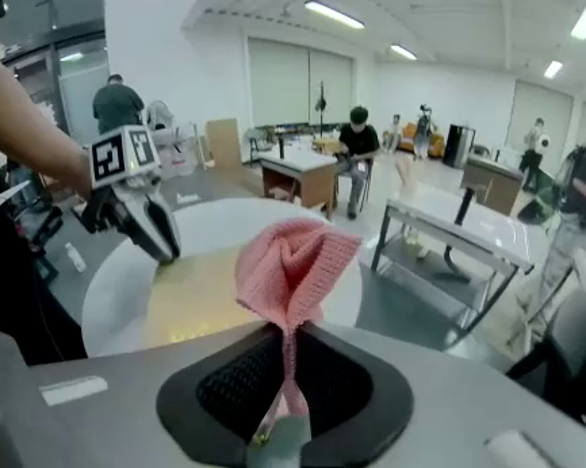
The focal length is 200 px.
What's the depth to the spot at (363, 223)? [m] A rough figure will do.
2.3 meters
Distance from camera to the spot at (382, 57) minus distance to the spot at (329, 160): what is it? [m] A rough figure will do.
2.8 meters
distance from camera to the spot at (464, 184)? [m] A rough figure will do.
2.3 meters
